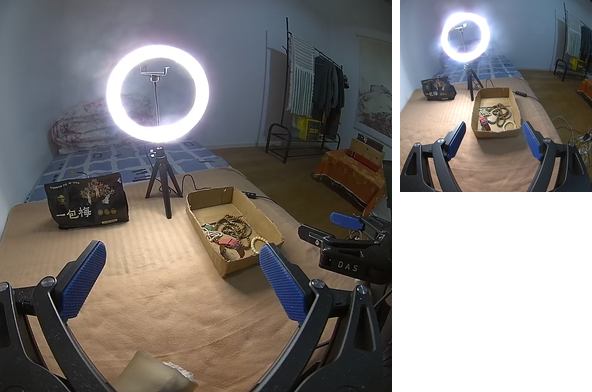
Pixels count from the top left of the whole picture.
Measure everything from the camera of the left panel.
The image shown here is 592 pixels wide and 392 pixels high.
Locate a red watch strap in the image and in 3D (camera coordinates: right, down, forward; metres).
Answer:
[230, 243], at (0.073, 0.101, 0.381)

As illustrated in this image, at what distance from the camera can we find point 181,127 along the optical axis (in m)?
0.465

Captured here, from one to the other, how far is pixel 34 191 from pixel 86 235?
1.624ft

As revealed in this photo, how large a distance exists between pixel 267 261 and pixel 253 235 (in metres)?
0.399

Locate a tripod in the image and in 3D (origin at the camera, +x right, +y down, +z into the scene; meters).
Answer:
(165, 188), at (-0.087, -0.021, 0.532)

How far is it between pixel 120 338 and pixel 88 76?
1.714 metres

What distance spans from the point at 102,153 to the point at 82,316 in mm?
951

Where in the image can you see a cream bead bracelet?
(258, 241)

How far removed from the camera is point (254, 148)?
2188mm

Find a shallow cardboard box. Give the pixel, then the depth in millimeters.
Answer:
(243, 265), 370 millimeters

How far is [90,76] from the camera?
113.4cm

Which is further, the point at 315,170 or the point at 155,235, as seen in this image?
the point at 315,170

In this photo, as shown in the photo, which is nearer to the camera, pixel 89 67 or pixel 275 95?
pixel 89 67

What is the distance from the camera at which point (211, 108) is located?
1793 millimetres

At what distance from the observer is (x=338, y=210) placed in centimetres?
115.9

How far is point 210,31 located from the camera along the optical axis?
1.288 meters

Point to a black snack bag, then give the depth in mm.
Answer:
(88,200), 448 mm

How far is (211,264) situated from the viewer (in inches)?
16.02

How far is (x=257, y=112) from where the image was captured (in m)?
2.012

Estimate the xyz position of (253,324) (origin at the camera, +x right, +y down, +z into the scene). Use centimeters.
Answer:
(11.3, 24.5, 28.0)

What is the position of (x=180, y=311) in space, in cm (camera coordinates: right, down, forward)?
(-2.6, 22.0, 30.4)

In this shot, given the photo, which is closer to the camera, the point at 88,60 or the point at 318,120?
the point at 88,60
